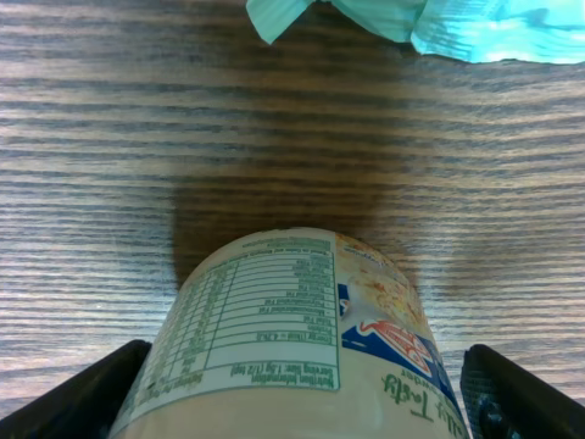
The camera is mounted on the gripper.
Query: Which sits in front relative to the camera, the spot at pixel x=96, y=287 or the spot at pixel x=113, y=22?
Result: The spot at pixel x=113, y=22
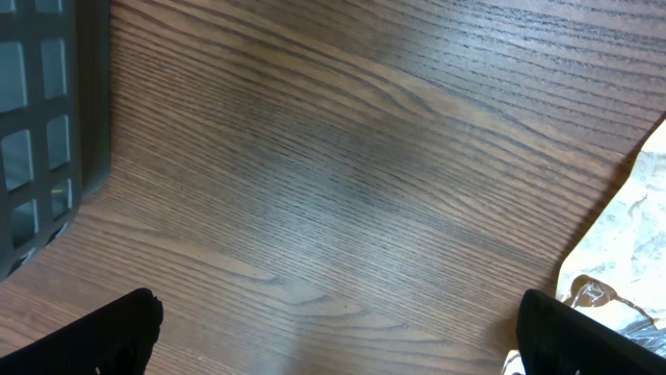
Query: Which sits in front relative to the camera, the spot at pixel x=128, y=290 or the spot at pixel x=193, y=215?
Result: The spot at pixel x=193, y=215
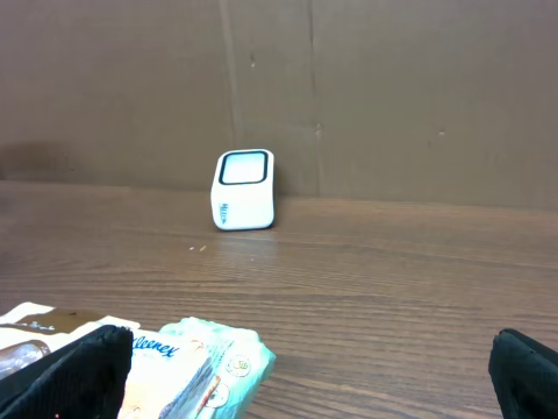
Query: Which sits in front relative to the camera, the spot at pixel x=49, y=366 or the spot at pixel x=214, y=382?
Result: The spot at pixel x=49, y=366
